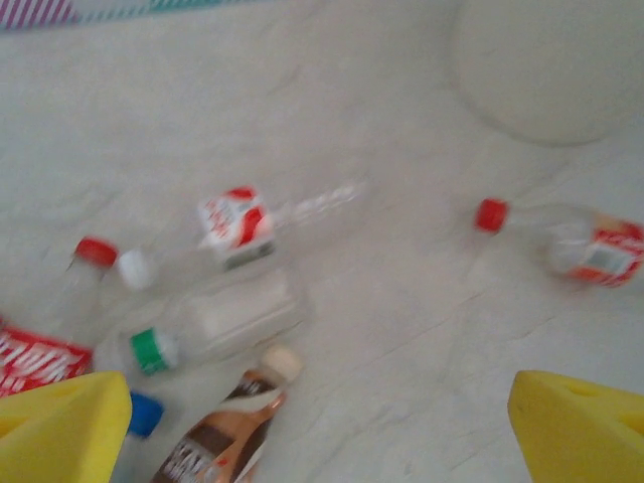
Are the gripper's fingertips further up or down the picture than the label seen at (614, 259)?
Down.
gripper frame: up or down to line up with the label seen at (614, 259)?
Down.
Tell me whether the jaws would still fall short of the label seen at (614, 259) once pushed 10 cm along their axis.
Yep.
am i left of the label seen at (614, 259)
Yep.
